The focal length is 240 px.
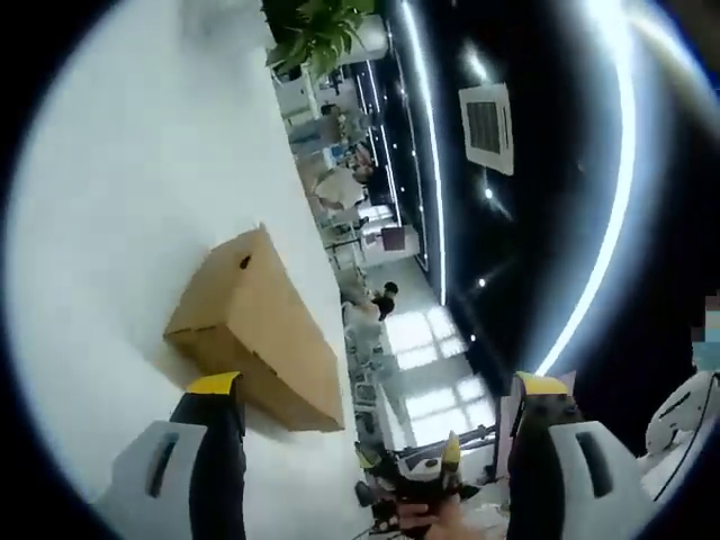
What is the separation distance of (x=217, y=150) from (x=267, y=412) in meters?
0.428

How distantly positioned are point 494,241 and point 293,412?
329.2 cm

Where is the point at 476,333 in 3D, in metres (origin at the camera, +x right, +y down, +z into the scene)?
(2.068, 1.195, 4.355)

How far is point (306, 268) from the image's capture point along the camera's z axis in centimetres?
75.7

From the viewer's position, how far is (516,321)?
2910 millimetres

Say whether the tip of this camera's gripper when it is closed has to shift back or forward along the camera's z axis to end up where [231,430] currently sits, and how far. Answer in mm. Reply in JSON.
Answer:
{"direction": "back", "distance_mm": 68}

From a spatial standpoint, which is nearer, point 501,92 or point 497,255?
point 501,92

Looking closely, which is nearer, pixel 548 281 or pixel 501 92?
pixel 501 92

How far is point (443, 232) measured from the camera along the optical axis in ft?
14.766

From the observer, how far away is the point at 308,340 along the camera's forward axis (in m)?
0.318

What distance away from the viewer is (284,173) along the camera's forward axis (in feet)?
2.331

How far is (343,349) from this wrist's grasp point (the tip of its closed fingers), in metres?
0.908

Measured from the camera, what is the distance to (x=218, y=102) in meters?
0.293

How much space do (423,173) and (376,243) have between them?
87.82 inches

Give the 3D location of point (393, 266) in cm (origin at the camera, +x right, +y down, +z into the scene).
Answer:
(57.6, -22.9, 689.7)

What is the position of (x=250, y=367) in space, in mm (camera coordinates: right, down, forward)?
(-114, 86, 187)

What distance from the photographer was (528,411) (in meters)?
0.071

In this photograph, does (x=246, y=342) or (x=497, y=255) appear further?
(x=497, y=255)

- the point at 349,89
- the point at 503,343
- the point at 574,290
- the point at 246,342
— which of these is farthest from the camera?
the point at 349,89

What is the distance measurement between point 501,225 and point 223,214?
10.075ft

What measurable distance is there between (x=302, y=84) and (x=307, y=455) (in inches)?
128.77

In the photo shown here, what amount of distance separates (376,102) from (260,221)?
20.748 feet

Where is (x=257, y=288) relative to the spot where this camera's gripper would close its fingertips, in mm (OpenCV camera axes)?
(-111, -36, 88)

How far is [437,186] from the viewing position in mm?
4113

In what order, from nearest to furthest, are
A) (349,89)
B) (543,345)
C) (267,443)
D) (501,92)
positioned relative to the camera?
(267,443), (501,92), (543,345), (349,89)

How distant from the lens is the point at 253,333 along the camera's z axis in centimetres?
18.2

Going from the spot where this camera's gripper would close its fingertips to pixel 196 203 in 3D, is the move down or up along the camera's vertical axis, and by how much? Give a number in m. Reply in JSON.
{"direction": "up", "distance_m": 0.145}
